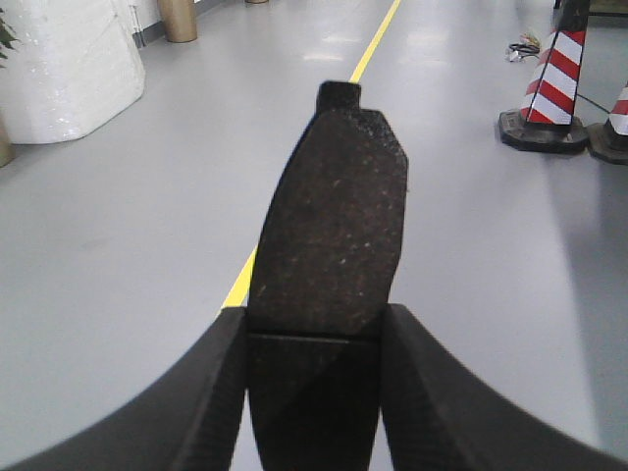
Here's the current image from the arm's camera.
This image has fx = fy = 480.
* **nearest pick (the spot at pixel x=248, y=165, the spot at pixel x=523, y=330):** spot at pixel x=523, y=330
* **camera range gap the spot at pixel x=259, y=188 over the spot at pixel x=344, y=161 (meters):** 1.94
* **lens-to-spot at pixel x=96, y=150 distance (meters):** 2.41
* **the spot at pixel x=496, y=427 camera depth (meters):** 0.08
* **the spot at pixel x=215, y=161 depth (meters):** 2.27
